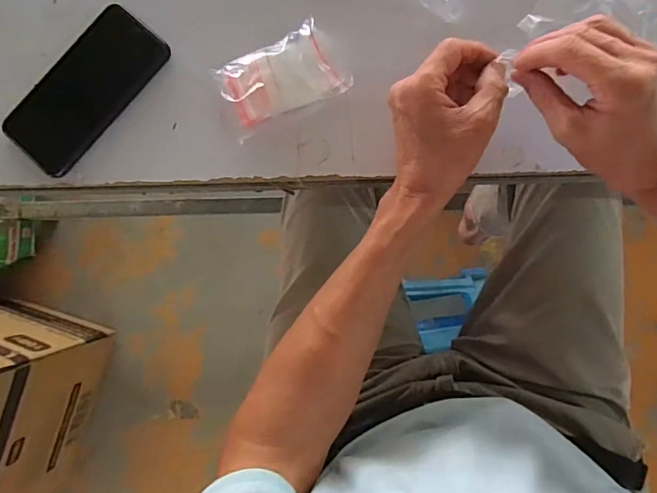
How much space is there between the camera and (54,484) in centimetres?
124.8

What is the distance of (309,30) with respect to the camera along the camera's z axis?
385 millimetres

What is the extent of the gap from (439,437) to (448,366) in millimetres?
123

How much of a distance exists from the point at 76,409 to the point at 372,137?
1.125m

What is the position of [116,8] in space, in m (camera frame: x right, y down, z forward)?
(-0.198, -0.225, 0.430)

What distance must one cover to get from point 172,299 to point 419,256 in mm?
695

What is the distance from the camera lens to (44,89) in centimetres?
44.7

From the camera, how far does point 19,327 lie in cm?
112.7

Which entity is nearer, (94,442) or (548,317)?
(548,317)

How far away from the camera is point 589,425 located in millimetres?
446

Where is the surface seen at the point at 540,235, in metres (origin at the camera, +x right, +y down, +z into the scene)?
(0.237, -0.013, 0.500)

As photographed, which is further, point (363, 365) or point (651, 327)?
point (651, 327)

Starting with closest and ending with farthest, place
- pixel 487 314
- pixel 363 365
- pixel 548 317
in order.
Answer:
1. pixel 363 365
2. pixel 548 317
3. pixel 487 314

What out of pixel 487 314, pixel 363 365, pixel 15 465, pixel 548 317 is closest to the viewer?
pixel 363 365

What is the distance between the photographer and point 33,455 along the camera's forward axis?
1117 mm

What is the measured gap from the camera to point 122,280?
132.1 cm

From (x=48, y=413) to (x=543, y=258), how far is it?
109.7 cm

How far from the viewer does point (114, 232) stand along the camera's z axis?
1309mm

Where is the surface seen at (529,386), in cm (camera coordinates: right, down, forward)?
(22.1, 14.9, 50.8)

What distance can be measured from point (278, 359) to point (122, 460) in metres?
1.255

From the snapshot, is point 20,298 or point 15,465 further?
point 20,298

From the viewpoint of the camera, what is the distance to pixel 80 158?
0.446m

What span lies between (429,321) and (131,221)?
3.017 ft
